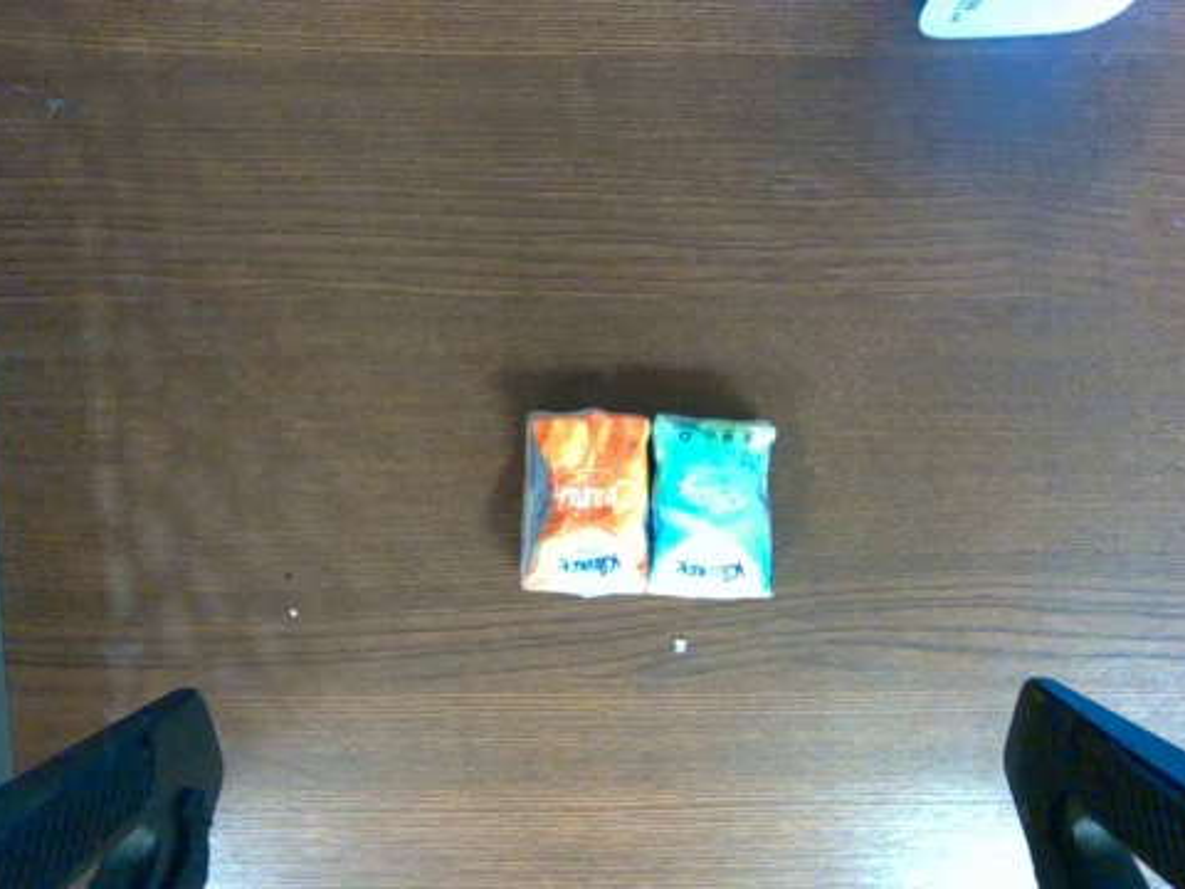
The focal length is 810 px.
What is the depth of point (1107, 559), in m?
0.368
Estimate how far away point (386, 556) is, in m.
0.355
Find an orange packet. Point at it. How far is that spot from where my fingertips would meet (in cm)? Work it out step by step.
Where the fingertips would meet: at (611, 730), depth ~ 9.5 cm
Orange packet: at (586, 460), depth ~ 32.7 cm
Ahead = object depth - fingertip depth = 32.7 - 9.5 = 23.2 cm
Right of the fingertips ~ -1.3 cm
Down from the fingertips ~ -2.8 cm
Distance = sqrt(ahead**2 + right**2 + down**2) = sqrt(23.2**2 + (-1.3)**2 + (-2.8)**2) = 23.4 cm
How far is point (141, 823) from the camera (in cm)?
8.1
